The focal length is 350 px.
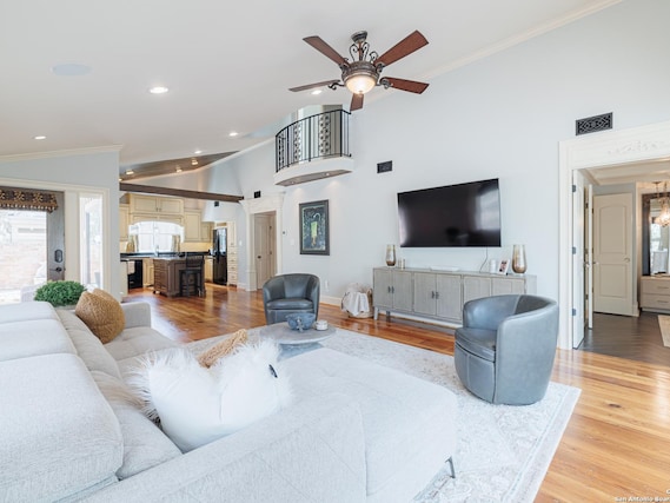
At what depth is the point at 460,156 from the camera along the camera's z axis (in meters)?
4.67

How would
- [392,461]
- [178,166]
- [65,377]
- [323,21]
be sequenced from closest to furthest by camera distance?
[65,377] → [392,461] → [323,21] → [178,166]

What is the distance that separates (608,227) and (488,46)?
3.65m

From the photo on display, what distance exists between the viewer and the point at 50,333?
160 centimetres

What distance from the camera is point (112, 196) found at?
17.4 ft

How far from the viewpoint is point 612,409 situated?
247 cm

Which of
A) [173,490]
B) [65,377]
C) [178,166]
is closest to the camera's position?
[173,490]

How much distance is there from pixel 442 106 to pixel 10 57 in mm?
4469

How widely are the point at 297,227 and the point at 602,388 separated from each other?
5.67 meters

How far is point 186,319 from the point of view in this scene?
5.55 m

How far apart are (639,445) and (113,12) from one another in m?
4.09

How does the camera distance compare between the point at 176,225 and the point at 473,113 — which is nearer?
the point at 473,113

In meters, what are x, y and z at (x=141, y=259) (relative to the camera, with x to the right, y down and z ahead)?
(-5.41, 0.23, 9.78)

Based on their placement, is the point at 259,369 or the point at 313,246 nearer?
the point at 259,369

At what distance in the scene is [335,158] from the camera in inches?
233

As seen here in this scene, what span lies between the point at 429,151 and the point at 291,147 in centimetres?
313

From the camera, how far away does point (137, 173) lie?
9565mm

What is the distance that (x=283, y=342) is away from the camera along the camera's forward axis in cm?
310

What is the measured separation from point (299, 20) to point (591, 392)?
385cm

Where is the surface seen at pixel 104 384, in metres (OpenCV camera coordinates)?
(-0.86, 0.50, 1.31)

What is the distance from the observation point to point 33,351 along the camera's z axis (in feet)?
4.42

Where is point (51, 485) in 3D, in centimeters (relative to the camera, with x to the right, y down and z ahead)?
(-55, 46, 68)

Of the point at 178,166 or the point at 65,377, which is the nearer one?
the point at 65,377
